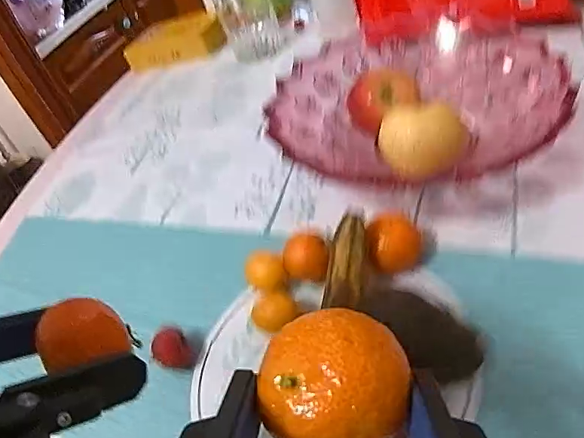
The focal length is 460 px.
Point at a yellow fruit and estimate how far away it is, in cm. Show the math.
Pixel: (424, 139)
Endpoints: (420, 105), (426, 177)
Size in pixels = sqrt((426 - 420)^2 + (177 - 105)^2) = 72 px
Physical size ≈ 5.8 cm
Distance from the camera = focal length * physical size / size in pixels = 460 * 5.8 / 72 = 37.1 cm
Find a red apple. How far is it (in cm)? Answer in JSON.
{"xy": [377, 91], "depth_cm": 39.5}
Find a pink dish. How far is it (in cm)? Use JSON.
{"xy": [512, 91], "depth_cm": 39.6}
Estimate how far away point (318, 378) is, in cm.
10.2
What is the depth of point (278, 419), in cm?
10.4
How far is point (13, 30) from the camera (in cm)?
100.7
